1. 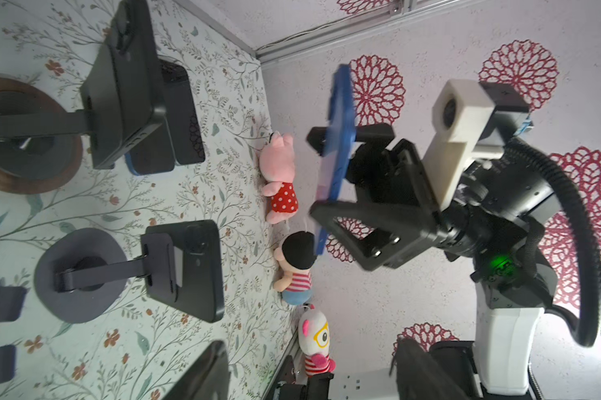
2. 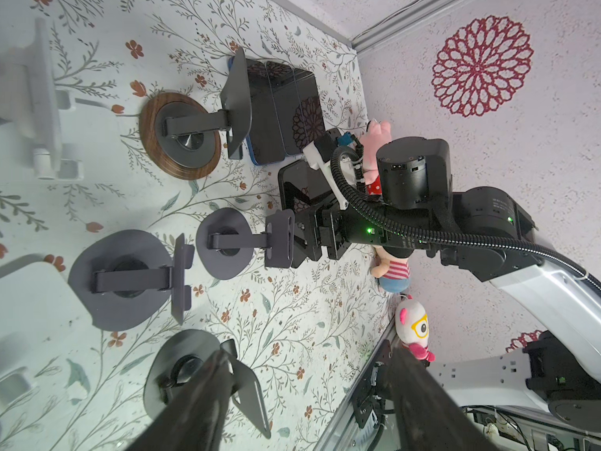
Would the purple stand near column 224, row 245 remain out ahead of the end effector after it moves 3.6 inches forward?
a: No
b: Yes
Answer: b
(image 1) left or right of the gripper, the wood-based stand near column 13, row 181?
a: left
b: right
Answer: a
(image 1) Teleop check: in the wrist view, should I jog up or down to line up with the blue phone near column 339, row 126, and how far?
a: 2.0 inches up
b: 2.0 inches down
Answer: a
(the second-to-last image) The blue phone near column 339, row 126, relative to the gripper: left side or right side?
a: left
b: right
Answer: b
